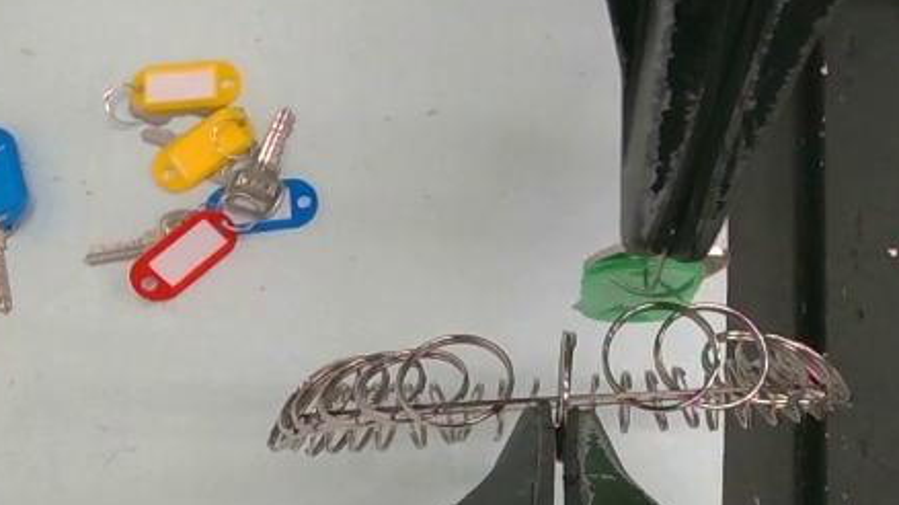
1. If I poke the green-tagged key near (618,278) on its right side, will it slide toward the centre of the photo?
yes
2. A robot computes the horizontal offset from the green-tagged key near (618,278) to the tag near (204,237) in image pixels, with x increasing rightward. Is that offset positive or negative?
negative
3. In a nearest-first ordering of the tag near (204,237) and the green-tagged key near (618,278) by distance from the camera, would placing the green-tagged key near (618,278) first be wrong or correct?
correct
4. A laser rangefinder at the camera fires one pulse that strikes both the tag near (204,237) and the green-tagged key near (618,278). Does the reflection off the tag near (204,237) come back later?
yes
